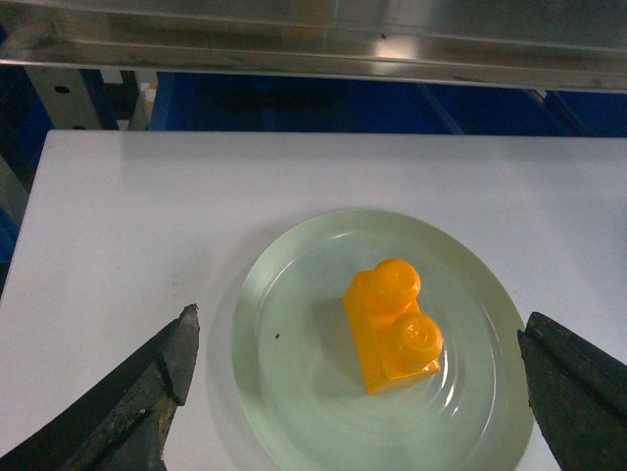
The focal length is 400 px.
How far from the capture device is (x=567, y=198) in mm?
366

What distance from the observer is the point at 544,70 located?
1.015 feet

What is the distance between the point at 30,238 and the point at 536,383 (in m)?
0.289

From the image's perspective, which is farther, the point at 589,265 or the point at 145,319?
the point at 589,265

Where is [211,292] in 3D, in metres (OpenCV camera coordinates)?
(-0.071, 0.031, 0.247)

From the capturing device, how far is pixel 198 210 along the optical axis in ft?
0.928

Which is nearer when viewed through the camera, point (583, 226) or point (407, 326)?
point (407, 326)

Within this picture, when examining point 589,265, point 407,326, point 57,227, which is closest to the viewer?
point 407,326

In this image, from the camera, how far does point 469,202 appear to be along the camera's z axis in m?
0.340

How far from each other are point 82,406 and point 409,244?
0.241m

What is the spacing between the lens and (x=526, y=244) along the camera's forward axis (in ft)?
1.065

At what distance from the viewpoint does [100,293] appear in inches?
9.33

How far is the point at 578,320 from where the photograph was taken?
0.954 feet

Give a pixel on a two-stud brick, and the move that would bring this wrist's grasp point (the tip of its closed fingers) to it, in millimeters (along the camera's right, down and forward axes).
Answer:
(393, 324), offset (26, 19, 103)

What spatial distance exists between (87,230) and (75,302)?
0.176 ft

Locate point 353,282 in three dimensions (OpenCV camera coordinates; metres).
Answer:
(0.017, 0.022, 0.232)

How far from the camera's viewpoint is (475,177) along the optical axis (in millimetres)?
361

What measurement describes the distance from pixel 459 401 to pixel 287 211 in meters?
0.172
